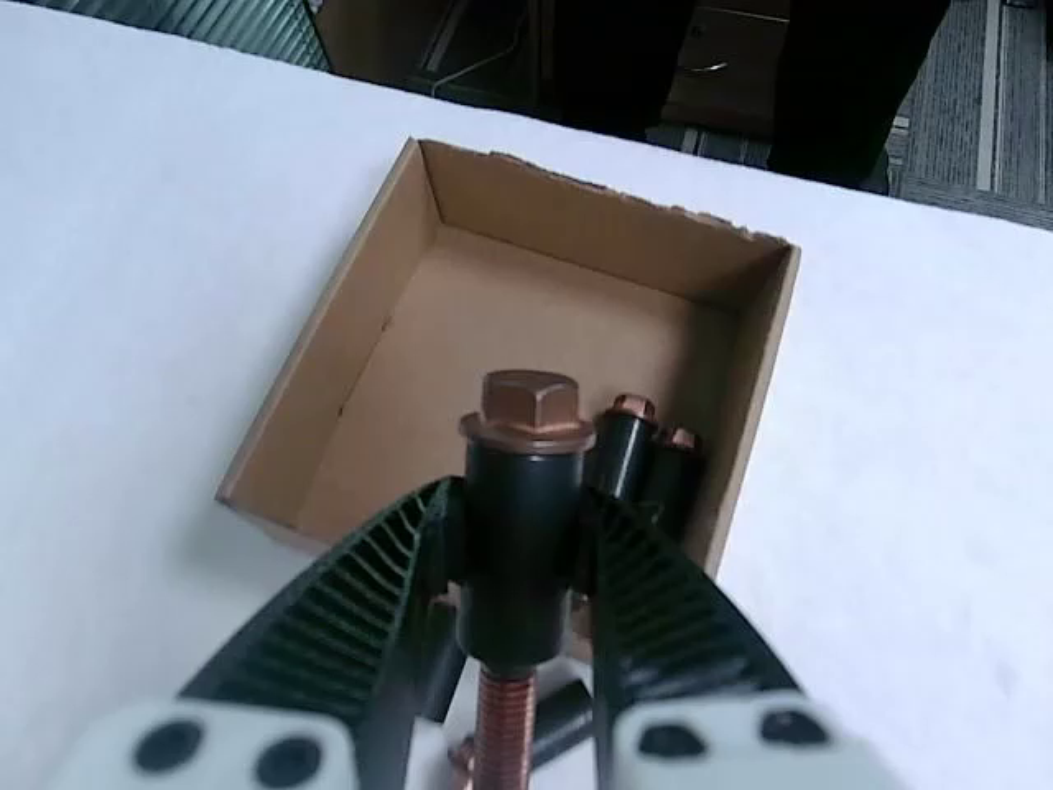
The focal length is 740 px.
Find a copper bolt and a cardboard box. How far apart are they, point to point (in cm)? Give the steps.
Copper bolt: at (502, 716), depth ~ 13.5 cm
Cardboard box: at (487, 262), depth ~ 31.7 cm
Gap across the image ~ 11.7 cm
Depth gap = 31.7 - 13.5 = 18.2 cm
Distance = sqrt(gap across the image**2 + depth gap**2) = sqrt(11.7**2 + 18.2**2) = 21.6 cm
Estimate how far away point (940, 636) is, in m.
0.255
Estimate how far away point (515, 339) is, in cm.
30.2
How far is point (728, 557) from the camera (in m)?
0.267
